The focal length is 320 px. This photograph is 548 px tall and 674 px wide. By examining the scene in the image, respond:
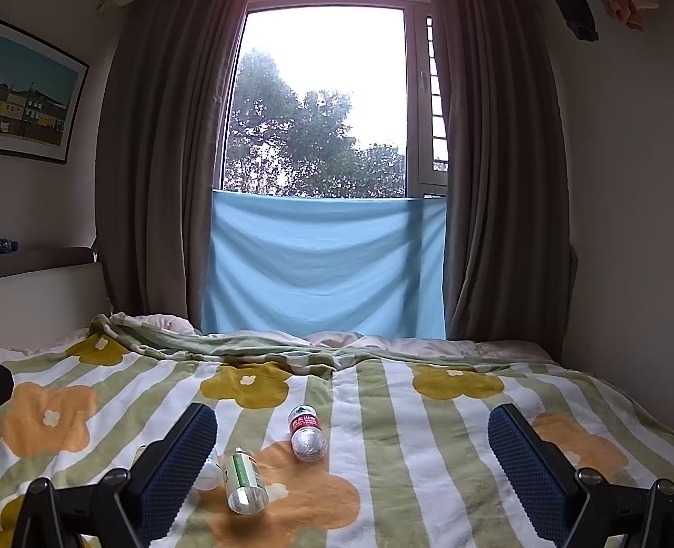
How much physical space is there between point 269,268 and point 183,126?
0.738m

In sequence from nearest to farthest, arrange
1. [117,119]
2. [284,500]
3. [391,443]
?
1. [284,500]
2. [391,443]
3. [117,119]

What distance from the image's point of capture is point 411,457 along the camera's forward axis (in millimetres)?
527

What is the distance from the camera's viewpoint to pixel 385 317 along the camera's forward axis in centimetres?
141.1

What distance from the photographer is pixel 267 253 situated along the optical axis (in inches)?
54.80

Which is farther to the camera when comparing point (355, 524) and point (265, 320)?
point (265, 320)

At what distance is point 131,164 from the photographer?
3.864 feet

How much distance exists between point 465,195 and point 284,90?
949 millimetres

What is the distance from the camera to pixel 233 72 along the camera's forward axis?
4.157ft

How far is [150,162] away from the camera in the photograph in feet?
3.802

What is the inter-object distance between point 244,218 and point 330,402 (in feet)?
3.072

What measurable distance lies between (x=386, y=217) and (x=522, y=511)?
121.1 centimetres

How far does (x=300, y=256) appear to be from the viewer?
1.393m

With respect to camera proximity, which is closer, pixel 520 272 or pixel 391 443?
pixel 391 443

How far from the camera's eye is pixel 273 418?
661mm

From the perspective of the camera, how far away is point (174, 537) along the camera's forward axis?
0.962 ft

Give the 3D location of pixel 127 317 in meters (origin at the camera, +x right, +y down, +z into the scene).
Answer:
(-0.715, 0.125, 0.928)

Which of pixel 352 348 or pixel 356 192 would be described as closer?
pixel 352 348

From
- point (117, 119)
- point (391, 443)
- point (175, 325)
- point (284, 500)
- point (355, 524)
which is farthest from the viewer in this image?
point (117, 119)

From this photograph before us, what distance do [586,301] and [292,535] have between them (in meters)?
1.287

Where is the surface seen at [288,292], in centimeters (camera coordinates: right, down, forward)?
(-21.4, 7.8, 140.3)

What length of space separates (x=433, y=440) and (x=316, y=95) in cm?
144.6

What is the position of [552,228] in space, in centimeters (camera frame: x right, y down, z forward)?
(91.7, -22.4, 116.2)
